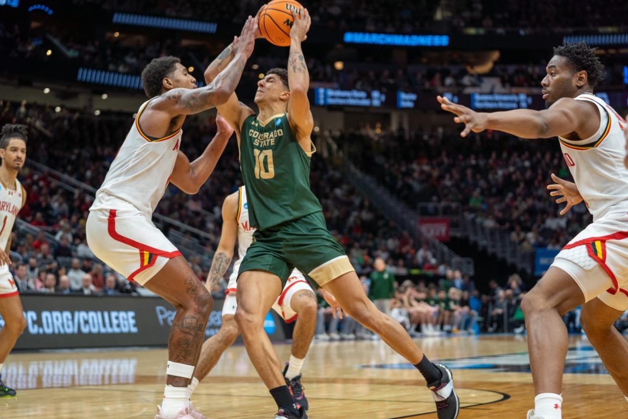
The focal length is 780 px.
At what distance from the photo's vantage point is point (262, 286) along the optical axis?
526 cm

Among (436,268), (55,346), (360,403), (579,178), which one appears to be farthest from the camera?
(436,268)

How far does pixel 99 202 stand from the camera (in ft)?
18.4

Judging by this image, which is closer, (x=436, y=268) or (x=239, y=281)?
(x=239, y=281)

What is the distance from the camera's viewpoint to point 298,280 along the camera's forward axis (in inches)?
292

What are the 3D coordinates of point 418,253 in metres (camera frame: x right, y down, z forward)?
(3.59, 1.52, 26.94)

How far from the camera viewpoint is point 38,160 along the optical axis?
25.4m

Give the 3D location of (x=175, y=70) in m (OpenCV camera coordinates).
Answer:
(-1.08, -1.08, 6.10)

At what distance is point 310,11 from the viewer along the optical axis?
37.4 meters

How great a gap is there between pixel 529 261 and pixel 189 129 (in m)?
14.5

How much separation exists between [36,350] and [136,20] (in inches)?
775

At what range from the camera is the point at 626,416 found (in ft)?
19.7

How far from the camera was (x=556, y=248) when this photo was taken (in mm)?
26696

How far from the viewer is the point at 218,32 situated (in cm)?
3308

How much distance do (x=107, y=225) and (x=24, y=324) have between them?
10.2ft

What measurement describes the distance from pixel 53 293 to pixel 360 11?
89.1ft

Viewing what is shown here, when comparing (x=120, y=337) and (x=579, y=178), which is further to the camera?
(x=120, y=337)

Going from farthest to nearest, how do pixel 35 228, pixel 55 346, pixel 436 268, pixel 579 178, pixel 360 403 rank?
pixel 436 268 → pixel 35 228 → pixel 55 346 → pixel 360 403 → pixel 579 178

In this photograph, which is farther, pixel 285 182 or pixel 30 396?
pixel 30 396

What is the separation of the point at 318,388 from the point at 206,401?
1.64 metres

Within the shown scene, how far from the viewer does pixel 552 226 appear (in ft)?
95.9

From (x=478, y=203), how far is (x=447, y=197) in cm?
130

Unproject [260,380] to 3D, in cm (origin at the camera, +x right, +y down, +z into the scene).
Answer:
(-66, 207, 954)
